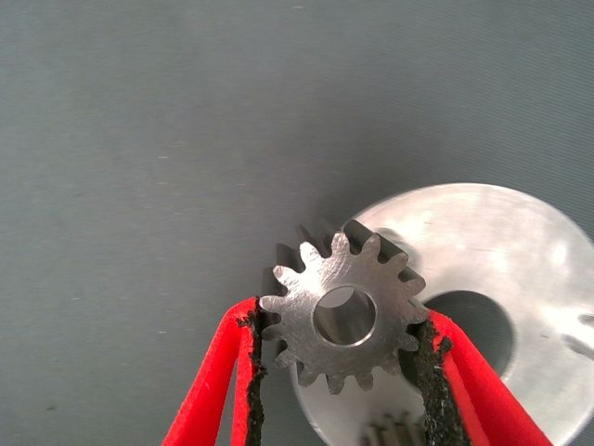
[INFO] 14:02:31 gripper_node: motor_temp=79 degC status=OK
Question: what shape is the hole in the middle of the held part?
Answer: round

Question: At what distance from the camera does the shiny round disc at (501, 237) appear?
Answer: 14.0 cm

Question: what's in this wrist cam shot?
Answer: A gripper with red fingers and black pads is holding a small metal gear above a shiny metal disc on a dark surface.

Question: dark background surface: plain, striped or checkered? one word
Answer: Plain

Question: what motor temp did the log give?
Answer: 79 degC

